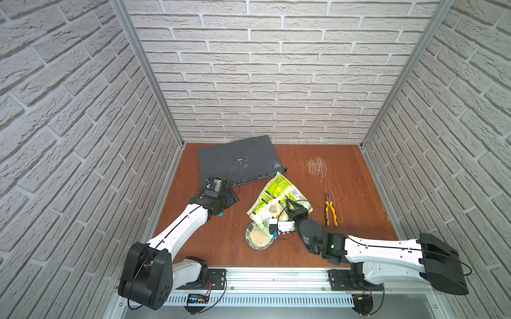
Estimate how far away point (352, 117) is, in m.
1.115
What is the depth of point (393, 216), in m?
0.984
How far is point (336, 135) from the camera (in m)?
1.232
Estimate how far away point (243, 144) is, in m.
1.208
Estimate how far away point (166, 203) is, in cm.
97.2
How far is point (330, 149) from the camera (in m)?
1.214
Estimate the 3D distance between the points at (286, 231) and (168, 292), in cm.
37.7
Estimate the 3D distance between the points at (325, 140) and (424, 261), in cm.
90.9
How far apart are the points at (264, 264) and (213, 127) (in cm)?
80.3
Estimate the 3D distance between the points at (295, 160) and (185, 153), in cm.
67.7
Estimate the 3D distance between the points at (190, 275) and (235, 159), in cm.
61.9
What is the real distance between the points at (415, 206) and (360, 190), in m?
0.234
